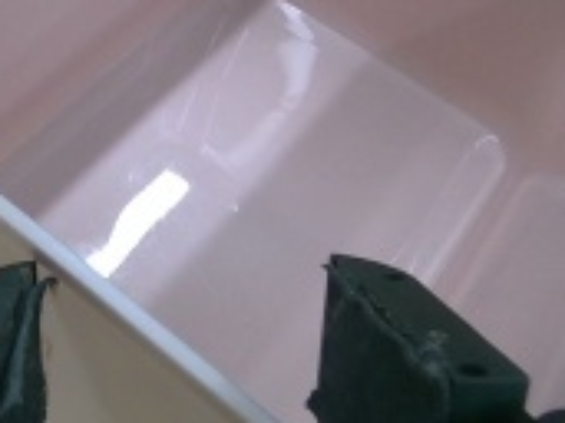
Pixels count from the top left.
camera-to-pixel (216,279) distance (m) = 0.240
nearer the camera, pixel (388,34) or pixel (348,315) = pixel (348,315)
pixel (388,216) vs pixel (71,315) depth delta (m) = 0.179
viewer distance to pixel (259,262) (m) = 0.249
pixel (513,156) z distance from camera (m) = 0.299
